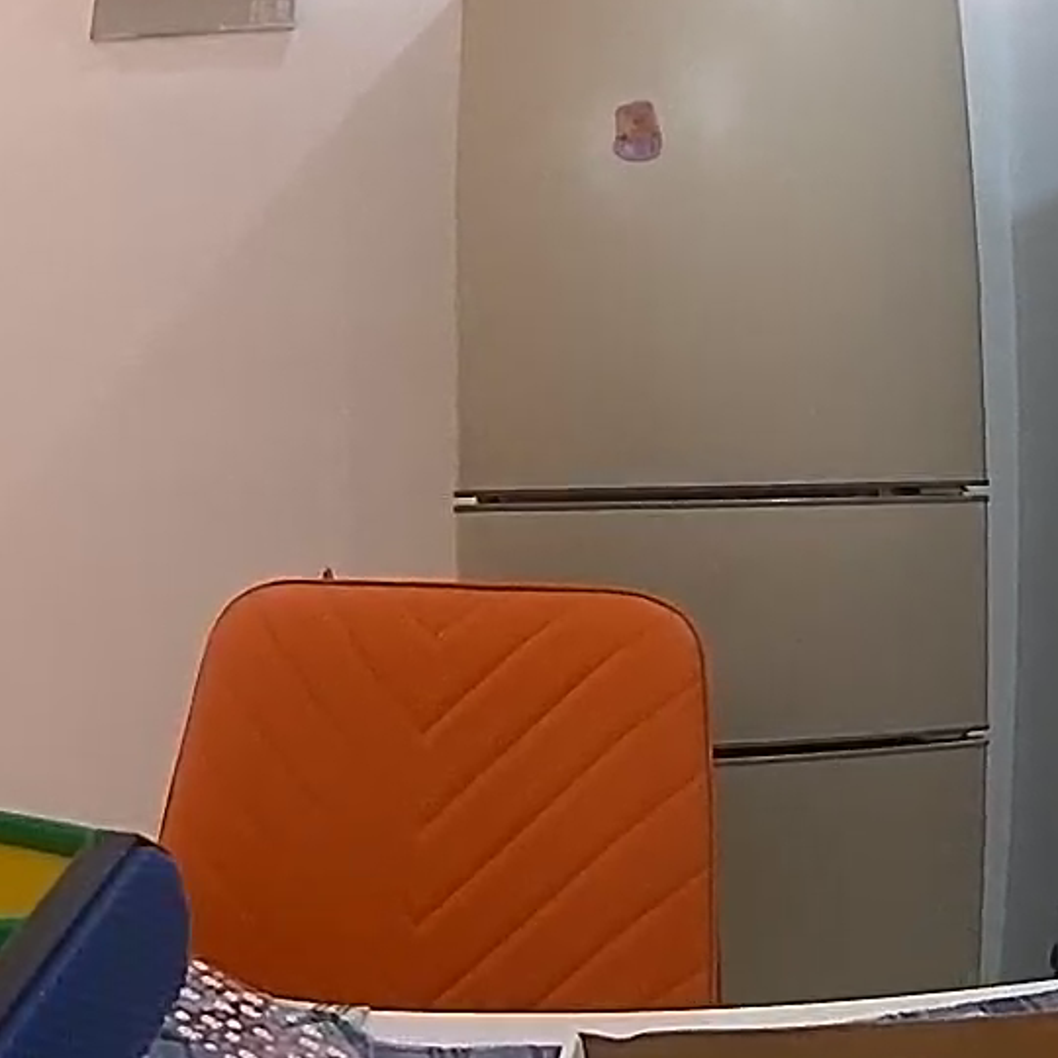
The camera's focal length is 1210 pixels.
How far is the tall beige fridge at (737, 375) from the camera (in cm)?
118.2
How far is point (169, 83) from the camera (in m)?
1.56
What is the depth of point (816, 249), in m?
1.16
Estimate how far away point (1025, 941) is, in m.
1.63
